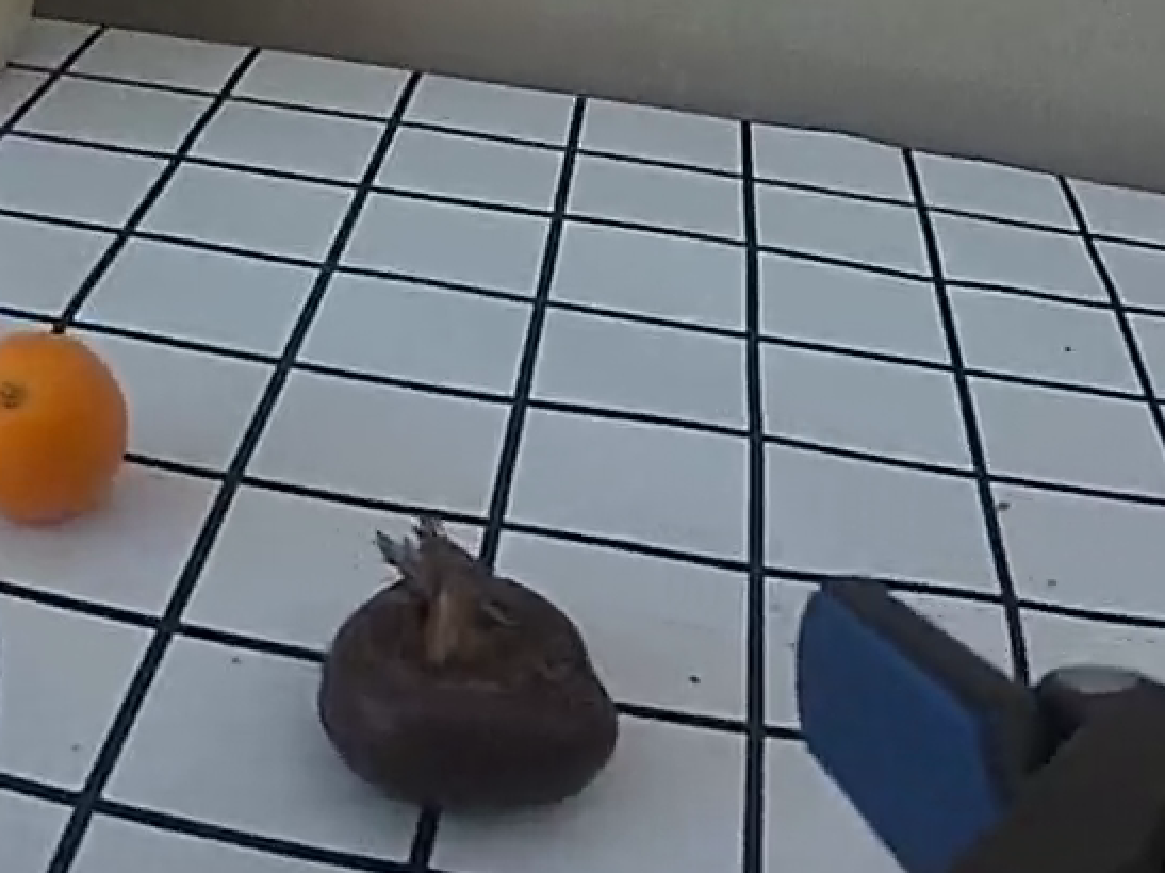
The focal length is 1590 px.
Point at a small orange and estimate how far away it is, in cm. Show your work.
Pixel: (39, 422)
Edge pixels: (38, 328), (38, 526)
Apparent size = 526 - 328 = 198 px
Real size ~ 3.3 cm
Distance from the camera = focal length * real size / apparent size = 1590 * 3.3 / 198 = 26.5 cm
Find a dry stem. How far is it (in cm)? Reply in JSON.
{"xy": [450, 603], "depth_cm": 22.0}
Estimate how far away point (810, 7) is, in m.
0.459
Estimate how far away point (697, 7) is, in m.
0.465
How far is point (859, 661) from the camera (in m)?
0.120
